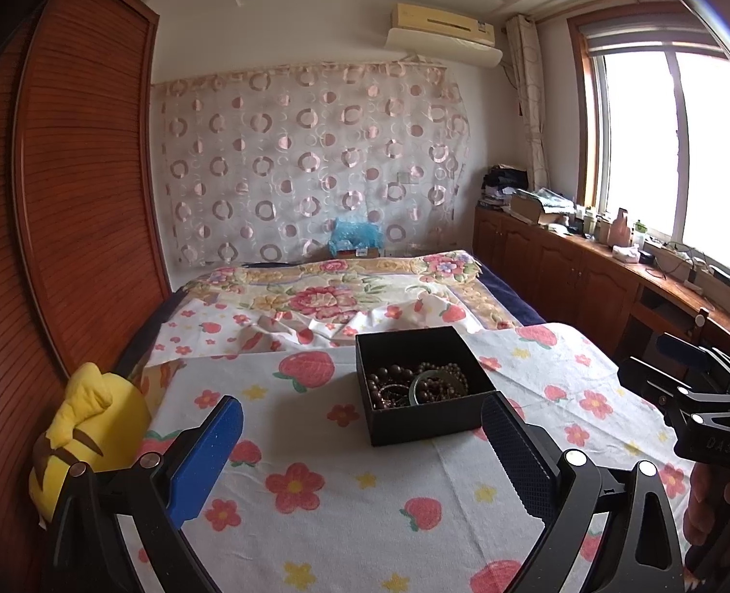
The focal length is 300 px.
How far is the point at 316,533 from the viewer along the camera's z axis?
0.614 ft

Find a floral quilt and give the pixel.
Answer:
(345, 292)

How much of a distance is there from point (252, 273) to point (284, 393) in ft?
3.817

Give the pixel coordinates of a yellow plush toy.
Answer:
(91, 429)

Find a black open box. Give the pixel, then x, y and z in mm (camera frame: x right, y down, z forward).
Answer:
(426,421), at (60, 120, 265)

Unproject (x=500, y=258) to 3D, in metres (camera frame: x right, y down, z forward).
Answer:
(0.979, -0.286, 1.999)

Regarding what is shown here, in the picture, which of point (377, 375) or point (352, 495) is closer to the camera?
point (352, 495)

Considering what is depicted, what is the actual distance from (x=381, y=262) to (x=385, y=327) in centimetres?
58.5

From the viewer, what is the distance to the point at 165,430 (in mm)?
270

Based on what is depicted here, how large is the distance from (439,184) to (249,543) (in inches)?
89.66

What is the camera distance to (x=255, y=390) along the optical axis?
0.347 metres

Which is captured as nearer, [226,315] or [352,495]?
[352,495]

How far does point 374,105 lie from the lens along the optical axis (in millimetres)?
1791

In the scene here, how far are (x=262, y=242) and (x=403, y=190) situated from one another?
1097mm

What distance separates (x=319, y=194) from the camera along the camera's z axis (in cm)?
202.4

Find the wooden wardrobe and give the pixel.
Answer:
(72, 200)

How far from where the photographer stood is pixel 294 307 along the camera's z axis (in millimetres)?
1137

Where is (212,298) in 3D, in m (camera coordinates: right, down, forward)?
(-0.626, 0.002, 1.112)

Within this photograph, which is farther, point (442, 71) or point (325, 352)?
point (442, 71)

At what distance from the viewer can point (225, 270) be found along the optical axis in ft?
4.562

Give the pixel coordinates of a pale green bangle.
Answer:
(432, 388)

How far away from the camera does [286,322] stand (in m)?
0.972
